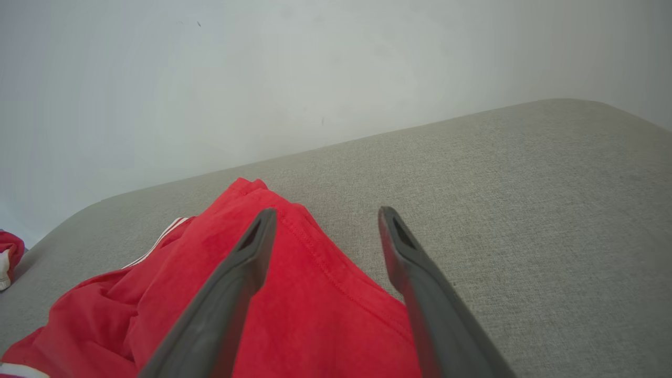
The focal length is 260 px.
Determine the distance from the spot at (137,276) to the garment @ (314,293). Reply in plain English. Taking depth into account, the spot at (137,276) and the garment @ (314,293) are 6.8 in apart.
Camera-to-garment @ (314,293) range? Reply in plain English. In camera coordinates, the garment @ (314,293) has a depth of 7.5 in.
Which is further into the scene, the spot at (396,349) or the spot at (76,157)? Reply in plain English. In this photo, of the spot at (396,349) and the spot at (76,157), the more distant one is the spot at (76,157).
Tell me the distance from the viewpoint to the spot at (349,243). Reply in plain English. In this image, the depth of the spot at (349,243) is roughly 9.1 in.
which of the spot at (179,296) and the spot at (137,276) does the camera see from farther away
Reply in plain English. Looking at the spot at (179,296) and the spot at (137,276), the one further back is the spot at (137,276).
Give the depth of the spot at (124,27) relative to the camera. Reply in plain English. From the viewpoint of this photo, the spot at (124,27) is 18.8 in away.
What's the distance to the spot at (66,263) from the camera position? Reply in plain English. The depth of the spot at (66,263) is 13.0 in.
